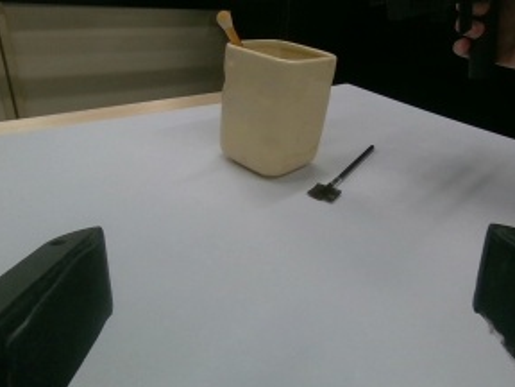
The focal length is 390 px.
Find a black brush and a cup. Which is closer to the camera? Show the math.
Black brush: pixel (340, 176), depth ≈ 39.3 cm
Cup: pixel (274, 106), depth ≈ 33.2 cm
Compare the depths: 33.2 < 39.3
Closer: cup
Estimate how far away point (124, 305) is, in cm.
22.3
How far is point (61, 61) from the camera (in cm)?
141.1
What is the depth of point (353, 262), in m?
0.281
